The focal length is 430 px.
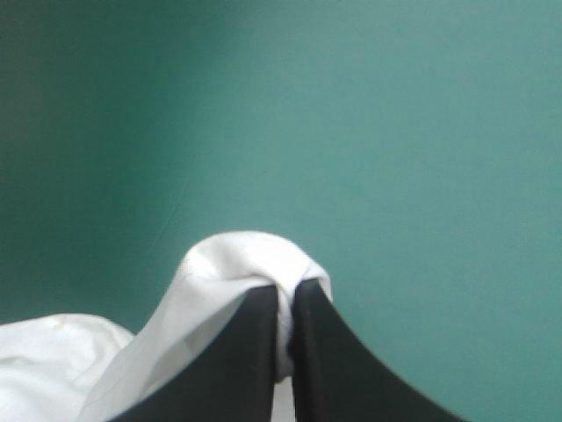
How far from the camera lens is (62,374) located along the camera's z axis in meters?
0.249

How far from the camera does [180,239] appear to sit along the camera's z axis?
0.291 meters

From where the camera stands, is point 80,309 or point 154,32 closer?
point 80,309

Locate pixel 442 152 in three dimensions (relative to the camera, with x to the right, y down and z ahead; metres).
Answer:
(0.115, -0.027, 0.310)

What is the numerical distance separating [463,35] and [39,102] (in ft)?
1.059

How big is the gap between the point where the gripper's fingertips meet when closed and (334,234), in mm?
174

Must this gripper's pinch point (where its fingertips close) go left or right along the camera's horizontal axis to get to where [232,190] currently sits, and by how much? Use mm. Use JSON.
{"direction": "left", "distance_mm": 35}

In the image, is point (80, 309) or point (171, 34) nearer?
point (80, 309)

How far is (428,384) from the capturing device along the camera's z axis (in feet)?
0.872

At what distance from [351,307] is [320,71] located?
173 mm

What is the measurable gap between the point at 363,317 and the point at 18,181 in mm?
251

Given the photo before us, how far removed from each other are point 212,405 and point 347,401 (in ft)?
0.064

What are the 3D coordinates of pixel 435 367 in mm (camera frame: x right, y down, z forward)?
(95, 108, 269)

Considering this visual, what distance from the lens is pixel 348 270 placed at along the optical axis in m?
0.286

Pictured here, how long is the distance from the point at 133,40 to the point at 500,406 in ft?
1.165

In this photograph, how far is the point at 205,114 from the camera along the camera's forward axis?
0.319 m

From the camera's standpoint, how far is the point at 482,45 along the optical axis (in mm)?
336

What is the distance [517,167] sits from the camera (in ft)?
1.004

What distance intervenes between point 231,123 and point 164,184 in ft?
0.213

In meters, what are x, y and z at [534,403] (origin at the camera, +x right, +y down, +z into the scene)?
(0.153, 0.128, 0.262)

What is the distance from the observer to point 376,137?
12.34 inches

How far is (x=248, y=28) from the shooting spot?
1.120 ft

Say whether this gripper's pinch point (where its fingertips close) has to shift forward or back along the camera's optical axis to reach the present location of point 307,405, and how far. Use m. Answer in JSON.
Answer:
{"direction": "back", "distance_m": 0.051}

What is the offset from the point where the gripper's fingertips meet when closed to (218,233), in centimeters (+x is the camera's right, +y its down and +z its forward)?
(-4.3, -0.3, 17.0)
